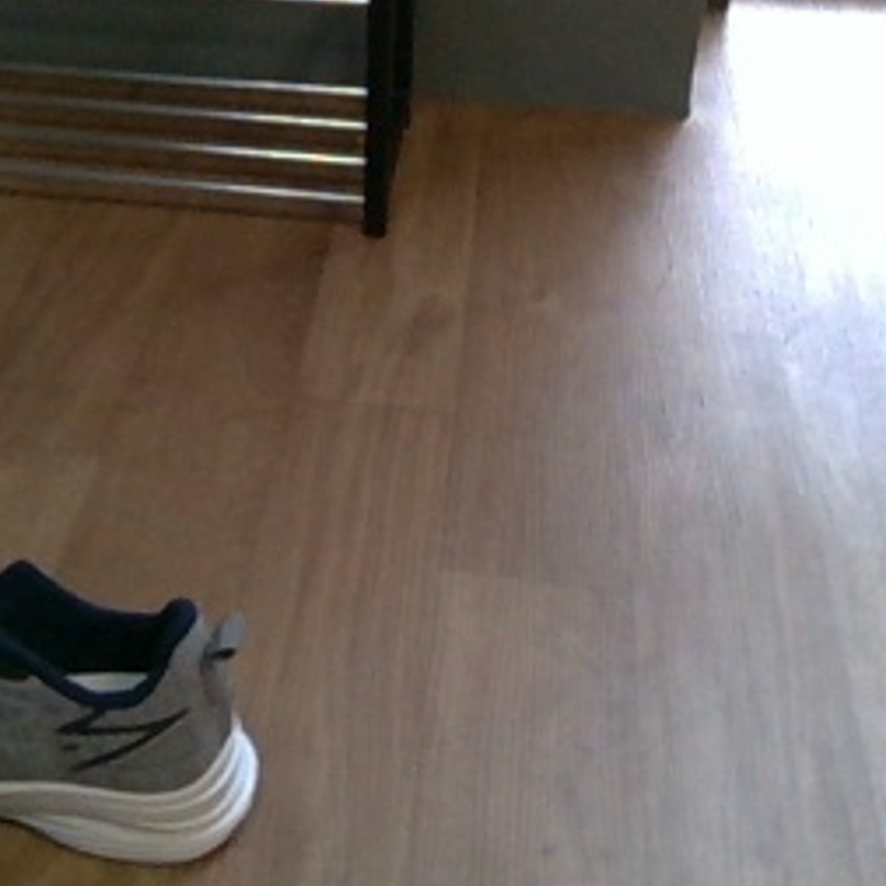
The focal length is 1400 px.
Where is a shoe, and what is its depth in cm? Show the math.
Location: (47, 712)
Opposite edges: (25, 826), (36, 567)
Size in pixels = √((36 - 25)² + (826 - 567)²) = 259 px
Real size ≈ 11.7 cm
Distance = focal length × real size / size in pixels = 1400 × 11.7 / 259 = 63.2 cm
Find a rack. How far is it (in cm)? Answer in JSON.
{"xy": [295, 145], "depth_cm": 120.6}
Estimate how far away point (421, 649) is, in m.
0.747
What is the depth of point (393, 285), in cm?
103.3
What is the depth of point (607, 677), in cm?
73.1
